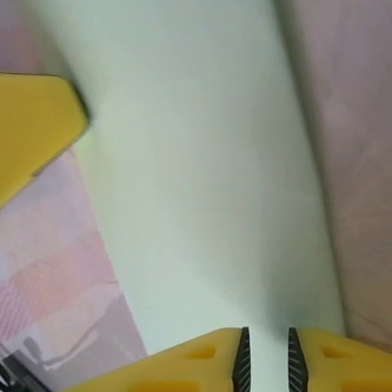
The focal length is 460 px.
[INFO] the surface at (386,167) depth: 6.2 centimeters
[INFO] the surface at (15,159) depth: 11.4 centimeters
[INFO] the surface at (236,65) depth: 7.7 centimeters
